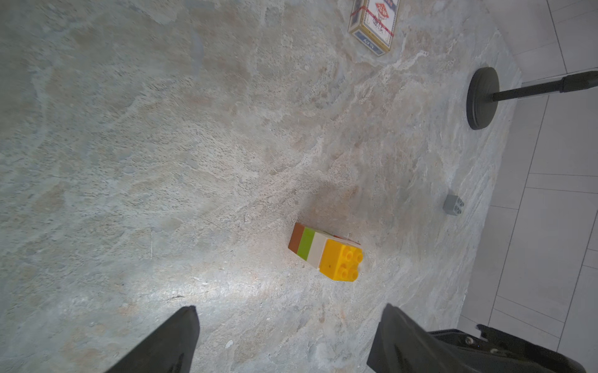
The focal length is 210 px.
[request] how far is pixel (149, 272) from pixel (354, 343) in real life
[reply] 33.1cm
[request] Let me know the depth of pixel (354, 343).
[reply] 34.7cm
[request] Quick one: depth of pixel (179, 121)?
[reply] 17.1cm
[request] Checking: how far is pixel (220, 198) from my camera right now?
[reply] 19.8cm
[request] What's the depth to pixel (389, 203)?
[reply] 33.7cm
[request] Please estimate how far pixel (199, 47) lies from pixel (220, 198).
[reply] 12.0cm
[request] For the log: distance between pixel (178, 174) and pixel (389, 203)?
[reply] 30.3cm
